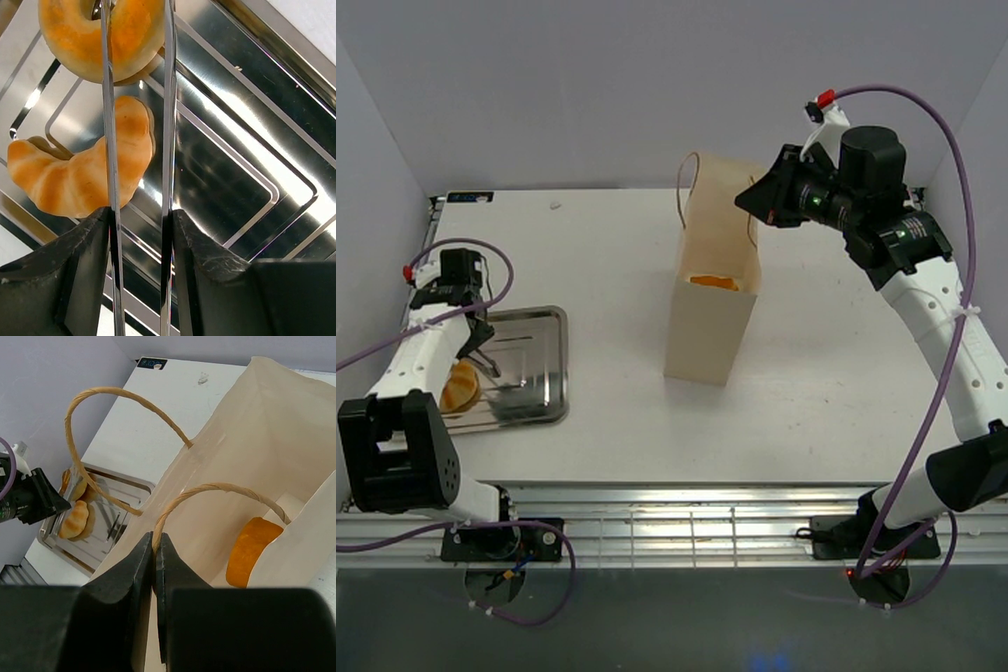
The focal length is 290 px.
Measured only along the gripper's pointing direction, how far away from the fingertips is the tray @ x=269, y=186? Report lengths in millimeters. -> 61 mm
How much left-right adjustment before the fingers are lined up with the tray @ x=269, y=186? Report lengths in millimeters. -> right: 97 mm
